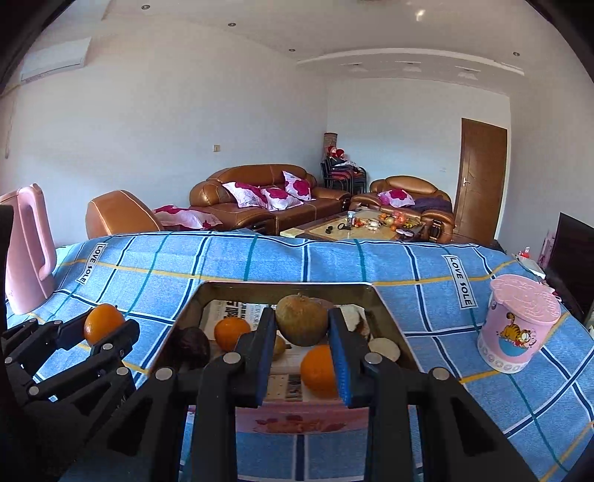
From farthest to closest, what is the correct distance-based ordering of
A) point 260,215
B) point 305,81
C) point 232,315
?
point 305,81
point 260,215
point 232,315

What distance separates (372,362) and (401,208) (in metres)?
3.247

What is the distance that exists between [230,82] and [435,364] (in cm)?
329.3

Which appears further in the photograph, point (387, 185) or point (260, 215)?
point (387, 185)

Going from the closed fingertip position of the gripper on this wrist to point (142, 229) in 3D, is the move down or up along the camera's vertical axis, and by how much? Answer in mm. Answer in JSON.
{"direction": "up", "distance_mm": 159}

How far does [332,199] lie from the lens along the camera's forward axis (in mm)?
3229

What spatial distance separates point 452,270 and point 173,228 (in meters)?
1.437

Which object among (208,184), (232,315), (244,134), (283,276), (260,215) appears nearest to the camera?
(232,315)

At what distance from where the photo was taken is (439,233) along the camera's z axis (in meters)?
2.656

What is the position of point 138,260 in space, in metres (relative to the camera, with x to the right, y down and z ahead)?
(-0.266, 0.009, 0.310)

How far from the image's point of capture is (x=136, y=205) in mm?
974

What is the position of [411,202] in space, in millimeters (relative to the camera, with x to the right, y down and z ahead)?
(1664, -779, 3027)

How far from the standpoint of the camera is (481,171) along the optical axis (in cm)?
285.4

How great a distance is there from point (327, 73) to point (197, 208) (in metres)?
3.660

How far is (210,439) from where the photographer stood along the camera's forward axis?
0.133ft

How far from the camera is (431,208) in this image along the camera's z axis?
2.856 meters

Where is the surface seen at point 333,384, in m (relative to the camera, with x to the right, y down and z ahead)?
(0.027, 0.101, 0.156)

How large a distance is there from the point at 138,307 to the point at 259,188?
7.949 ft

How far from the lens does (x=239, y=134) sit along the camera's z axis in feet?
8.685

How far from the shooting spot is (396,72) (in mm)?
2824

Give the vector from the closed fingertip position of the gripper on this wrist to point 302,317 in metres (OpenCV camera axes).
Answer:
(0.000, -0.006, -0.021)

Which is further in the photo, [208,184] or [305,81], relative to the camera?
[305,81]

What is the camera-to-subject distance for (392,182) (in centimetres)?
346.6

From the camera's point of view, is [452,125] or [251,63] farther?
[452,125]

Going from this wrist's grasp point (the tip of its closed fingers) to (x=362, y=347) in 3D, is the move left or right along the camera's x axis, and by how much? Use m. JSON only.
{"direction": "right", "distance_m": 0.025}

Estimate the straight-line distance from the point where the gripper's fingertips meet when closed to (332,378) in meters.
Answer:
0.070

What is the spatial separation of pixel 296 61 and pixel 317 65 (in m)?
0.414
